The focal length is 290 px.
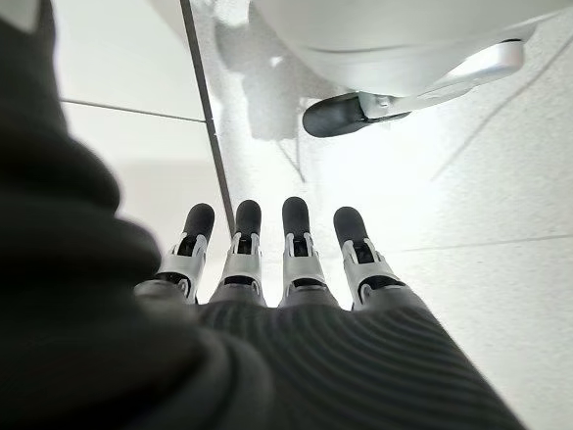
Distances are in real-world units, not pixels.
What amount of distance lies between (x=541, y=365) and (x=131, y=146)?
2.382 feet

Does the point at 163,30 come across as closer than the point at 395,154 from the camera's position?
Yes

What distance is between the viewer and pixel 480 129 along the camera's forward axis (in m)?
0.504

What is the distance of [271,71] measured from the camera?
1.671 feet

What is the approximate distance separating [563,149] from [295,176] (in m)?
0.416

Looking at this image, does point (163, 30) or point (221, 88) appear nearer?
point (163, 30)

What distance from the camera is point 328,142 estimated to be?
52.6 centimetres

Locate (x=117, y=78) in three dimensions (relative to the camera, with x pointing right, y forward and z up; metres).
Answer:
(-0.171, 0.273, 0.138)

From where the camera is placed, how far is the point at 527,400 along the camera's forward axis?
556 millimetres

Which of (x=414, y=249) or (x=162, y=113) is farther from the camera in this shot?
(x=414, y=249)

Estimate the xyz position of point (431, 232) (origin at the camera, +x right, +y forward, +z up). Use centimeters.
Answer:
(24.8, 53.6, -3.0)

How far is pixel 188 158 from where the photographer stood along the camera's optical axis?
397 mm

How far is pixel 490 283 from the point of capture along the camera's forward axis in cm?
53.4

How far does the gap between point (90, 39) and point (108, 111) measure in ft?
0.211

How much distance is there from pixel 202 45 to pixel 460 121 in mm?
459

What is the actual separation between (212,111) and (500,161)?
48.2 cm

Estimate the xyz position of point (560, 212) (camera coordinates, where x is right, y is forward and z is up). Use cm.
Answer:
(43.2, 50.6, 0.5)

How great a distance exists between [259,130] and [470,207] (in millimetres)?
382

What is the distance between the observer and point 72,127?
0.218m

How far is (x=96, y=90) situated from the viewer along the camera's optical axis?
247 millimetres

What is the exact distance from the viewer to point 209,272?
1.369 ft
